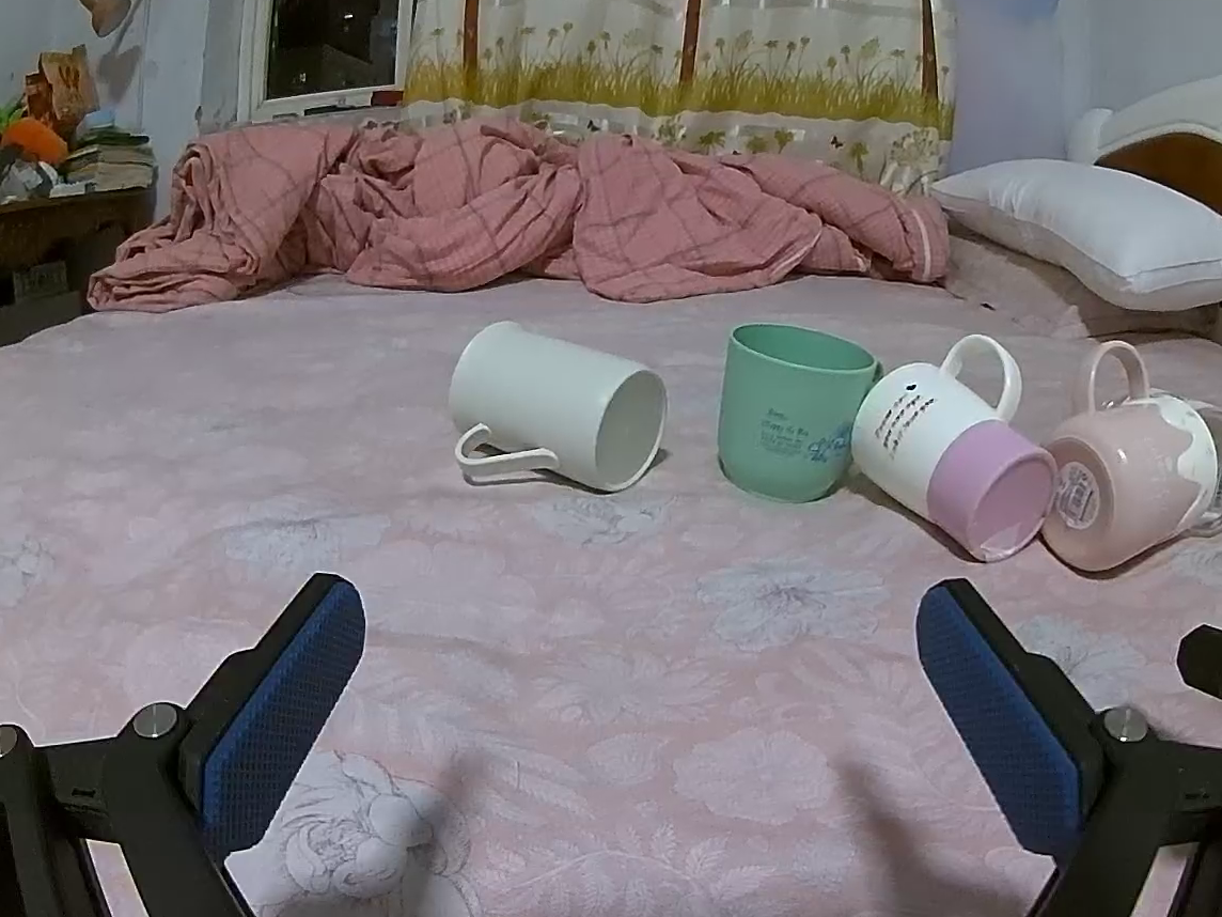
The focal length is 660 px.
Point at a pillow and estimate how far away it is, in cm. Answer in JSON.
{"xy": [1133, 237], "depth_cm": 71.3}
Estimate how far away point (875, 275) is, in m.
1.201
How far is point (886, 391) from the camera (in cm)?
35.1
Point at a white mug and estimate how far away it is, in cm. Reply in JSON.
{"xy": [576, 412], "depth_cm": 34.9}
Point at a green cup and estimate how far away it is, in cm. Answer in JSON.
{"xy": [796, 387], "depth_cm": 35.0}
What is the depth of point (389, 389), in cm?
51.2
